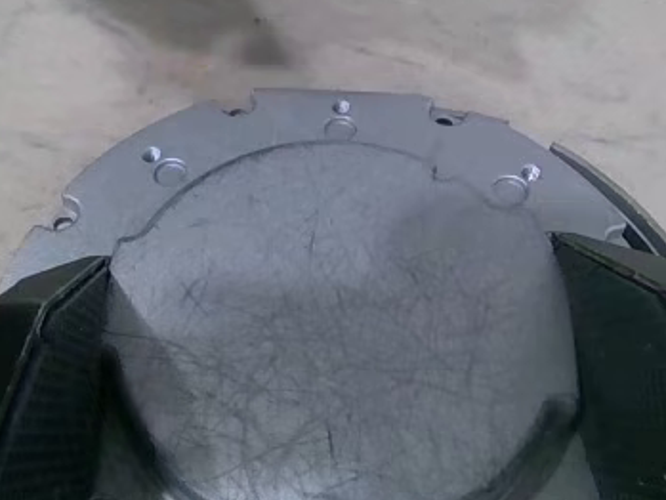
Q1. From where the camera stands, is the spot at (487, 65) or the spot at (603, 283) closer? Format: JSON
A1. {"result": "spot at (603, 283)"}

Q2. What's the camera's distance to the spot at (581, 481)? Measure in inches. Roughly is fine. Format: JSON
A2. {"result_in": 4}

Q3. the spot at (365, 145) or the spot at (630, 350) nearer to camera
Format: JSON
A3. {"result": "spot at (630, 350)"}

